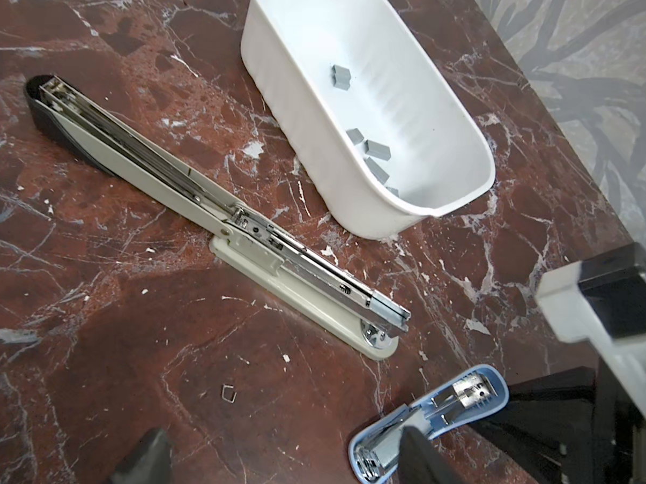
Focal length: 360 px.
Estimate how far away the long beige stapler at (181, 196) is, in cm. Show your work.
Actual size ≈ 27.8 cm
Endpoints: (26, 92), (398, 341)
Size in the image = √((398 - 26)² + (341 - 92)²) = 448 px
Distance from the camera = focal length × actual size / size in the image = 360 × 27.8 / 448 = 22.3 cm
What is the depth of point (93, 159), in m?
0.230
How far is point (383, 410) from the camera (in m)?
0.250
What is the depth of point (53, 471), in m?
0.169
